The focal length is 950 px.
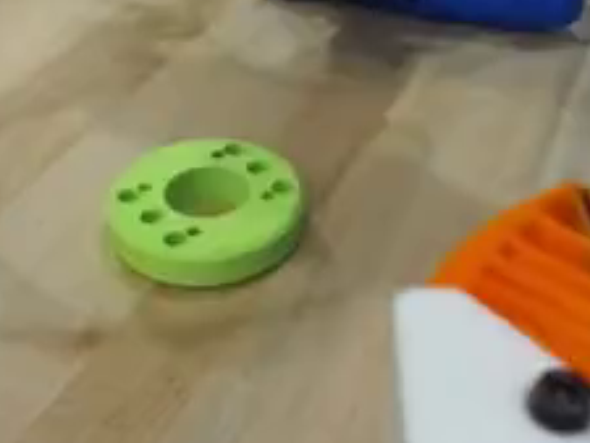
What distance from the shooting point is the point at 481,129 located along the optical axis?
1.673 ft

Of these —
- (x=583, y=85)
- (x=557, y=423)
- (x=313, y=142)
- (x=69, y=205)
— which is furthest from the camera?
(x=583, y=85)

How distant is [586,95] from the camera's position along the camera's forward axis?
0.535 m

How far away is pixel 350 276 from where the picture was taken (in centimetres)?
42.2

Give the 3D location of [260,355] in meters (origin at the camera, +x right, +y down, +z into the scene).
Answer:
(-0.013, 0.053, 0.387)

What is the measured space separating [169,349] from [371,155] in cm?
15.9

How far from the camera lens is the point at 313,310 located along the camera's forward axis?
1.333 feet

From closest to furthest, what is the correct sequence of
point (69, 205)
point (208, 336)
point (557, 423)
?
1. point (557, 423)
2. point (208, 336)
3. point (69, 205)

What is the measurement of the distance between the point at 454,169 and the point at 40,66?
252mm

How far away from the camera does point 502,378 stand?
0.387 feet

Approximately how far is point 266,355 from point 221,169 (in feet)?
0.340

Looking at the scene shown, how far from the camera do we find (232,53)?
574 millimetres

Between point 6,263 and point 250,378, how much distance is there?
129 mm

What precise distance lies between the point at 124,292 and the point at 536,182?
20.8 cm

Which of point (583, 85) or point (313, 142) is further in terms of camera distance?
point (583, 85)

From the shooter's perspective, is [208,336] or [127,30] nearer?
[208,336]

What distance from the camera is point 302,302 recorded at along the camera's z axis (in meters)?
0.409

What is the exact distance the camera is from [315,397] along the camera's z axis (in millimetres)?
370

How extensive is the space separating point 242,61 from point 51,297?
21.0 cm

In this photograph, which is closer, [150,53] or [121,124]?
[121,124]

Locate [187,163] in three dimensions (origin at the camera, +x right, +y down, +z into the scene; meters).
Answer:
(-0.050, -0.028, 0.453)

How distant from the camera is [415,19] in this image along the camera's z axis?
60.5 cm

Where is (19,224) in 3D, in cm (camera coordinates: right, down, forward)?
(-12.7, 0.1, 45.1)
